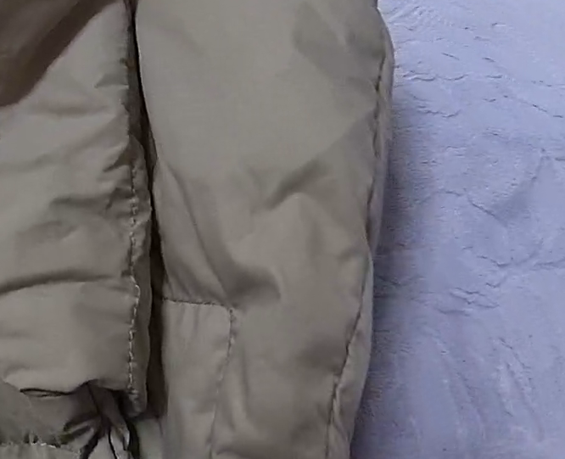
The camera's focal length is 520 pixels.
Question: Taking 5 cm as the threshold, is the spot at [3, 389] beyond it from the camera?
Answer: Yes

Question: Can you tell how far the spot at [113, 416] is from the camera, in cm?
Answer: Roughly 10.2 cm

Question: How far into the scene is the spot at [169, 448], counting from the camera, in cm?
Answer: Roughly 10.1 cm

Question: In this picture, how far from the camera is the spot at [349, 168], in cm?
Answer: Roughly 11.2 cm

Question: Estimate depth: the spot at [338, 301]. [cm]
Answer: Roughly 10.5 cm

Question: What's the straight distance from the spot at [248, 241] over to the spot at [338, 301], in cm?
Answer: Roughly 2.2 cm

